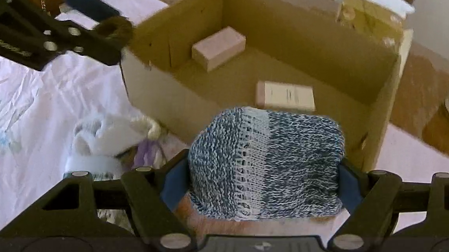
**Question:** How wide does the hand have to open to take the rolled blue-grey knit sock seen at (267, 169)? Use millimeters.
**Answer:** 65 mm

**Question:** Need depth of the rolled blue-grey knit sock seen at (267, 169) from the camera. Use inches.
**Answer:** 4.6 in

